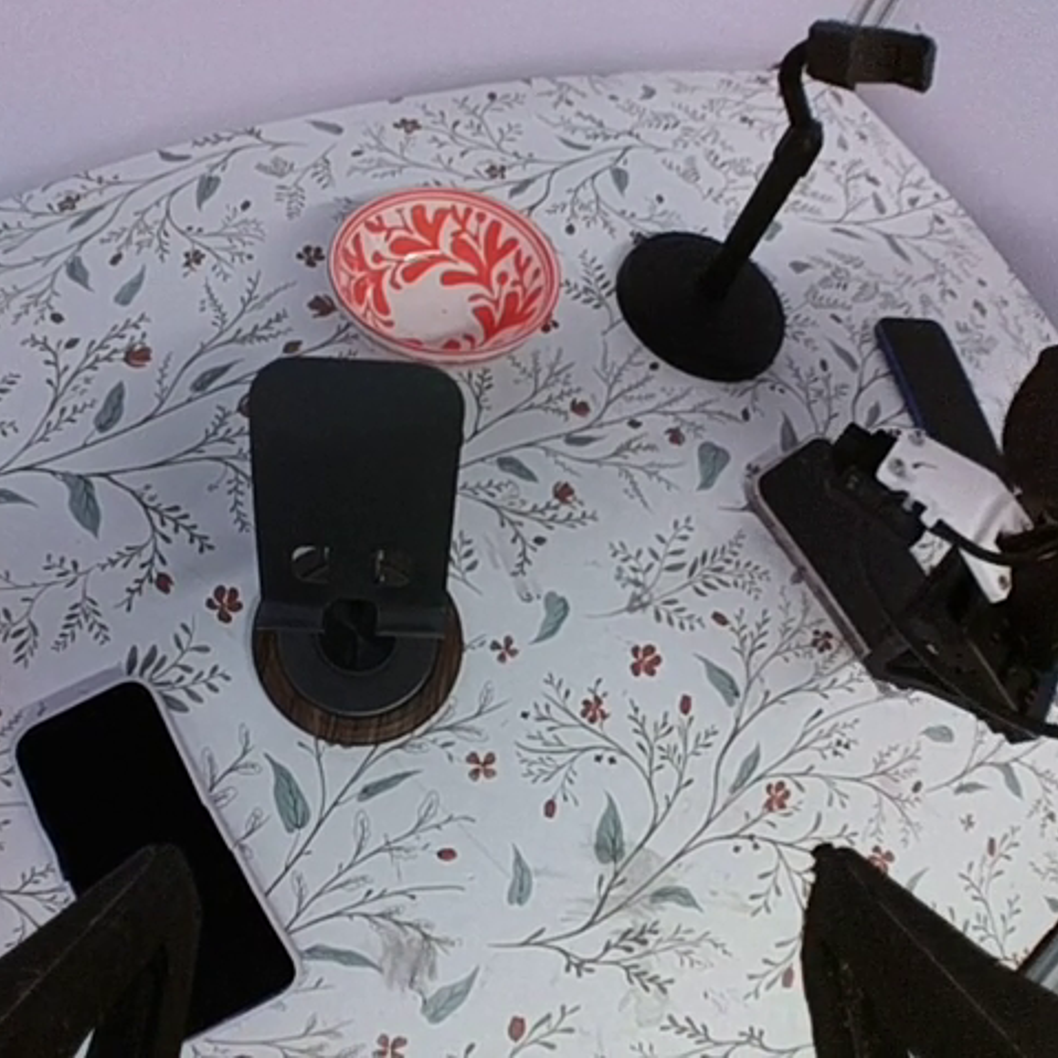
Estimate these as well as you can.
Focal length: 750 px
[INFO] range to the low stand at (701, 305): 43.6 centimetres.
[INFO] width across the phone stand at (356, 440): 6.7 centimetres.
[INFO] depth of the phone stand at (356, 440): 23.3 centimetres.
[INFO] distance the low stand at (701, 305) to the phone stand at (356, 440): 28.4 centimetres.
